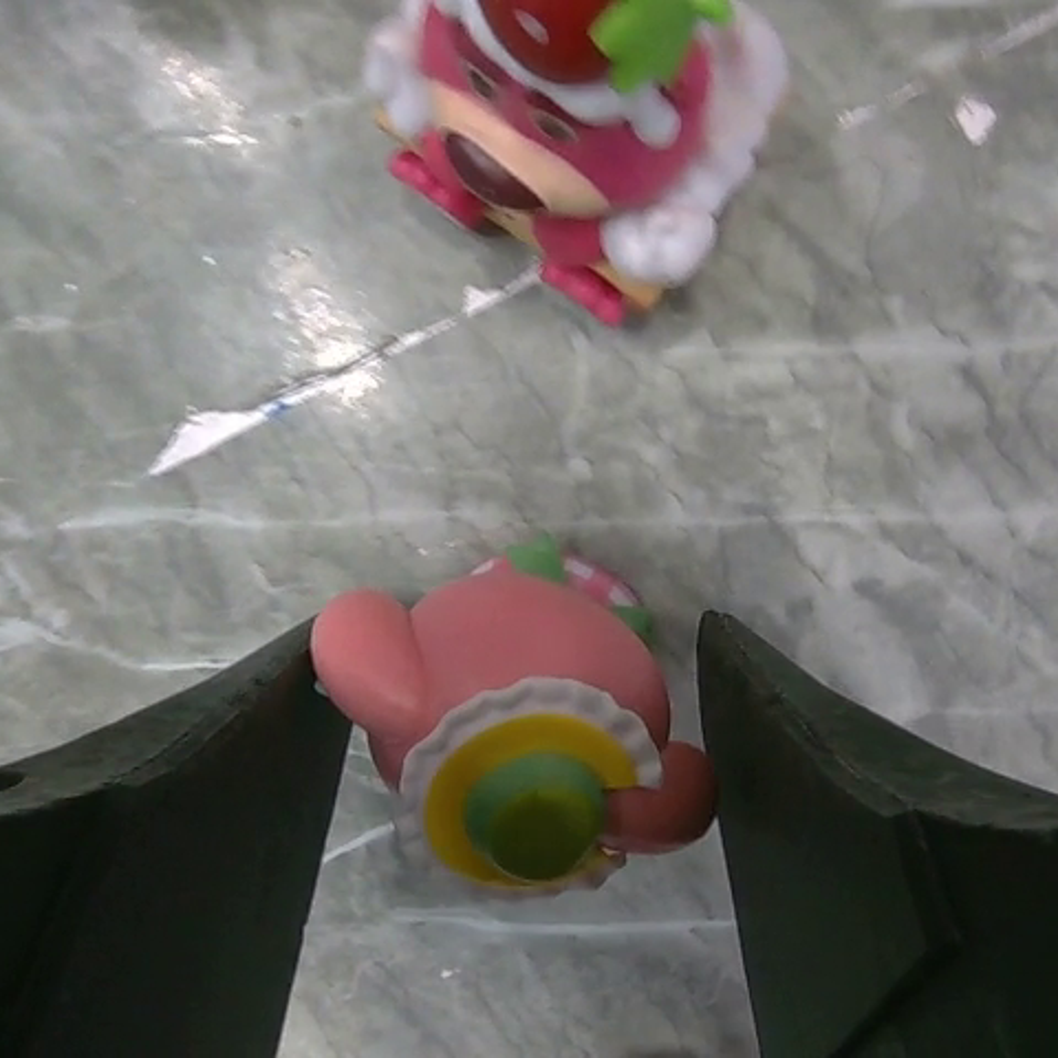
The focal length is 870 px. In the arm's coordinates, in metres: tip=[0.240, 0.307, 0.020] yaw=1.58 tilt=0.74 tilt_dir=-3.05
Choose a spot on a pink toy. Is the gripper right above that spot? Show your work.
Pink toy: at (505, 706)
Going straight down, the gripper lands at: (523, 631)
Gap right in the image ≈ 0.003 m
Gap up in the image ≈ 0.002 m
Image right, in the arm's axes = (cos(yaw), sin(yaw)) = (cos(1.58), sin(1.58)) = (-0.009, 1.000)
Image up, in the arm's axes = (-sin(yaw), cos(yaw)) = (-1.000, -0.009)
Move = gap right * image right + gap up * image up = 0.003 * (-0.009, 1.000) + 0.002 * (-1.000, -0.009) = (-0.002, 0.003) m
Target = tip + move = (0.240, 0.307) + (-0.002, 0.003) = (0.238, 0.310) m
Distance to move = sqrt((-0.002)^2 + 0.003^2) = 0.004 m
Lined up (within 0.02 m)? 0.004 < 0.02, so yes
